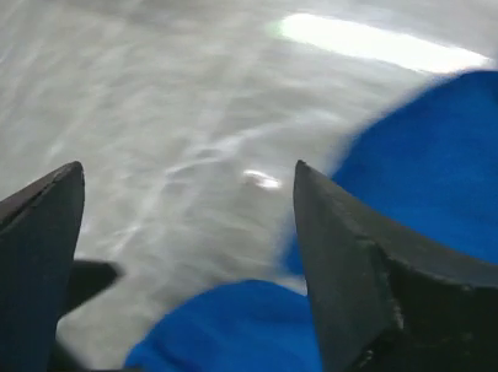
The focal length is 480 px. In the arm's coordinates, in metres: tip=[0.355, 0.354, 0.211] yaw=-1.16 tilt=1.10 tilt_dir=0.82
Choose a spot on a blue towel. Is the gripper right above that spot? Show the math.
Blue towel: at (480, 163)
Where the gripper would land: (390, 164)
Gap right in the image ~ 0.050 m
Gap up in the image ~ 0.001 m
Image right, in the arm's axes = (cos(yaw), sin(yaw)) = (cos(-1.16), sin(-1.16)) = (0.399, -0.917)
Image up, in the arm's axes = (-sin(yaw), cos(yaw)) = (0.917, 0.399)
Move = gap right * image right + gap up * image up = 0.050 * (0.399, -0.917) + 0.001 * (0.917, 0.399) = (0.021, -0.045) m
New position = tip + move = (0.355, 0.354) + (0.021, -0.045) = (0.376, 0.309) m
Length of the move = sqrt(0.021**2 + (-0.045)**2) = 0.050 m
Lined up (within 0.02 m)? 0.050 >= 0.02, so no
